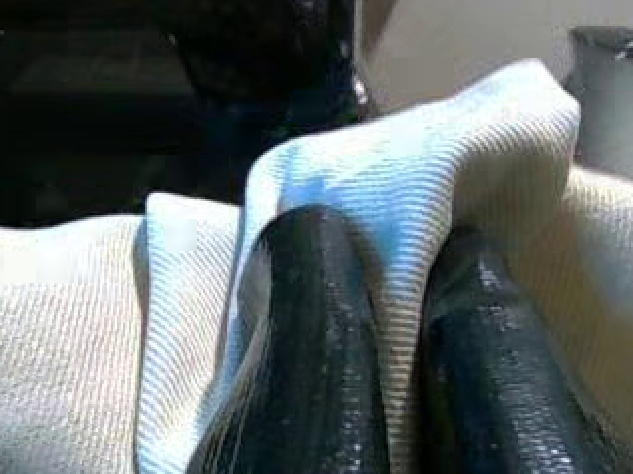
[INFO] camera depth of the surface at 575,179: 10.9 centimetres.
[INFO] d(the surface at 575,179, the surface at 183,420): 6.0 centimetres.
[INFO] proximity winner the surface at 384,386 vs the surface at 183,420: The surface at 384,386.
